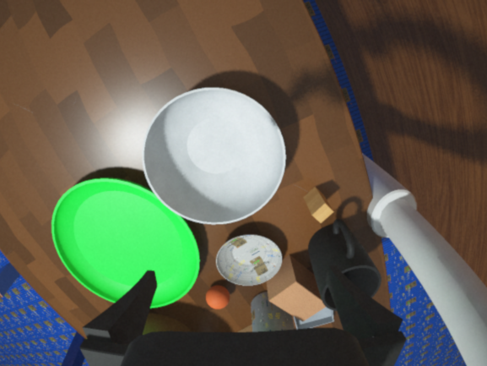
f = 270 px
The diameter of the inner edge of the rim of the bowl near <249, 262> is 10.0 centimeters.
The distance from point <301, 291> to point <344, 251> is 9.6 centimeters.
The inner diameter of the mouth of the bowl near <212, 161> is 16.0 centimeters.
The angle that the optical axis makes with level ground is 66°.
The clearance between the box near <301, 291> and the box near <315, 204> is 9.7 centimeters.
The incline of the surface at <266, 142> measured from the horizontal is 47°.
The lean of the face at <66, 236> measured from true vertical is 55°.
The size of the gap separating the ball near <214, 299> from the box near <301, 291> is 7.1 centimeters.
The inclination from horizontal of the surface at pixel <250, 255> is 0°.
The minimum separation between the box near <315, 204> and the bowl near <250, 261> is 7.5 centimeters.
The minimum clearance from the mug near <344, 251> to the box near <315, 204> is 2.2 centimeters.
